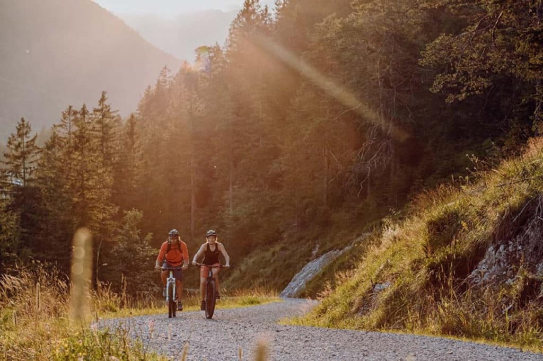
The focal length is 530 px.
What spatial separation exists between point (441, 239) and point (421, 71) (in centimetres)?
2536

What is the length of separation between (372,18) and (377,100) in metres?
5.25

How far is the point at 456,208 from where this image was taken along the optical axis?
12703 mm

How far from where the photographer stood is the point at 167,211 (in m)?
68.0

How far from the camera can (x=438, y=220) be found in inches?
503

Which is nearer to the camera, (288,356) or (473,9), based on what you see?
(288,356)

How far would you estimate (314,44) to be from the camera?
38.9 metres

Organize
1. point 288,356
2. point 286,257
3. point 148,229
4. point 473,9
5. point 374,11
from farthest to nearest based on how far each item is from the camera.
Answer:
point 148,229 > point 286,257 > point 374,11 > point 473,9 > point 288,356

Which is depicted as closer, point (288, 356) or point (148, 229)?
point (288, 356)

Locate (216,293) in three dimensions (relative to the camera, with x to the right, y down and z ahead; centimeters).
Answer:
(-135, 279, 1302)

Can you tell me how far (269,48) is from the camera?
58.1 metres

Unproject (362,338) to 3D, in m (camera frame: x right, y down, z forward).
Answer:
(1.51, 2.62, 8.79)

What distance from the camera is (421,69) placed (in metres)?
33.2

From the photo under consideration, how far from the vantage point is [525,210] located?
10.5 meters

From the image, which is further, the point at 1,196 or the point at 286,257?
the point at 1,196

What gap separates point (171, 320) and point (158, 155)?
209 feet

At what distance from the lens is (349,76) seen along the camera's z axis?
35500mm

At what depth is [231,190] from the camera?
62938 millimetres

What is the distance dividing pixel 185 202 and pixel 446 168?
41.9 meters

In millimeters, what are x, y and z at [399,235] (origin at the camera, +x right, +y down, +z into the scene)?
(3608, 1560, 15000)

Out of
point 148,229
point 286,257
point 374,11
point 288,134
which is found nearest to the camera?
point 374,11

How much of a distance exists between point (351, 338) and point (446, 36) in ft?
47.4

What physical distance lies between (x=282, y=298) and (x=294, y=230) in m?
18.5
